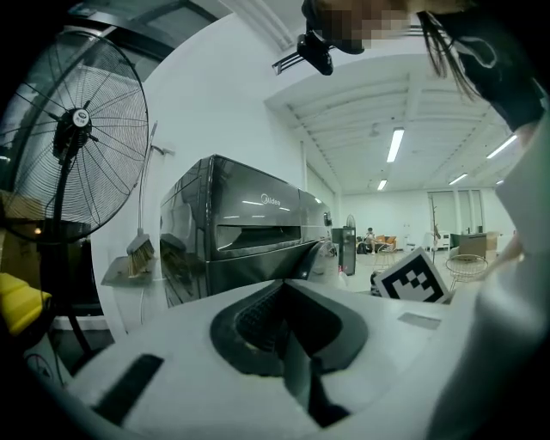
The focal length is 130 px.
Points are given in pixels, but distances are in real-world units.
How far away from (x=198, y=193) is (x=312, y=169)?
3347 mm

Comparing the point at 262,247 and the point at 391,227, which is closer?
the point at 262,247

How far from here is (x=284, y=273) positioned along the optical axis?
0.232 metres

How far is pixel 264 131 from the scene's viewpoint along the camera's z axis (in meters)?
1.376

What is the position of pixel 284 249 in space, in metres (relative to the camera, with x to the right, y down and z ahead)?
(0.014, 0.060, 0.236)

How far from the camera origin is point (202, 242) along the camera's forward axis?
0.137m

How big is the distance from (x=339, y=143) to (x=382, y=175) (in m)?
2.565

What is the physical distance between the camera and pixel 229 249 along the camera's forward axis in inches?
5.95

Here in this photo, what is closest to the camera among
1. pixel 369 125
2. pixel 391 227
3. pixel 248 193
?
pixel 248 193

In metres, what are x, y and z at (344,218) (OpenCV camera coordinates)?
(2.995, 0.058, 5.462)

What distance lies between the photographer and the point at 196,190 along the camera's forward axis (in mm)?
154

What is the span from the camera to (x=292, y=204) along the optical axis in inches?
10.70

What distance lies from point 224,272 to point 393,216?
626.3cm

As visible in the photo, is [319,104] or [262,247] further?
[319,104]

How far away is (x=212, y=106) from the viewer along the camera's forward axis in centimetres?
82.4

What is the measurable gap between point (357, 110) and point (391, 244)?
4778 millimetres

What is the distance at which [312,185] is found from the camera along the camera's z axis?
10.048 feet

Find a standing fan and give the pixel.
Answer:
[77, 120]
